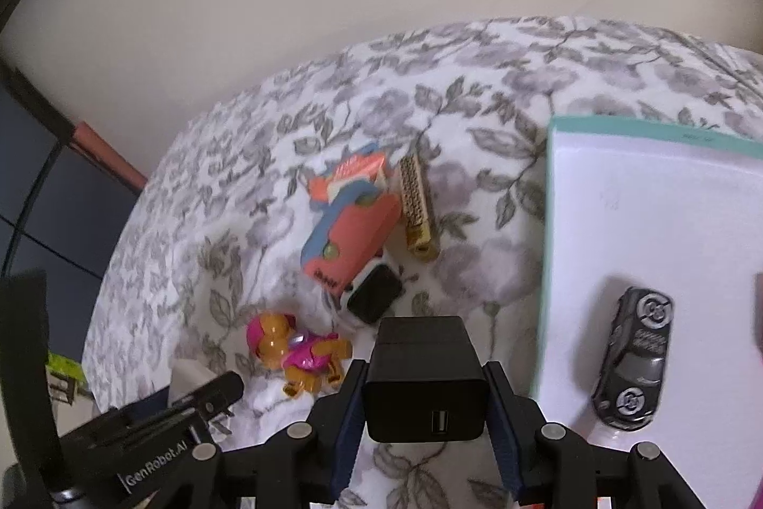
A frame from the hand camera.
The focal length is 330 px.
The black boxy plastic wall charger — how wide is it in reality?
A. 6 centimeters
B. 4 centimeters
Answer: B
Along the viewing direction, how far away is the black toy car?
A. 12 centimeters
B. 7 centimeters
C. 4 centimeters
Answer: A
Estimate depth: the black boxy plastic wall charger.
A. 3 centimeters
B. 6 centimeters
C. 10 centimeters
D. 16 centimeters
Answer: C
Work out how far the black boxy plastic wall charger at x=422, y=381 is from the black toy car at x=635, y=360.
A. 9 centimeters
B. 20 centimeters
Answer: A
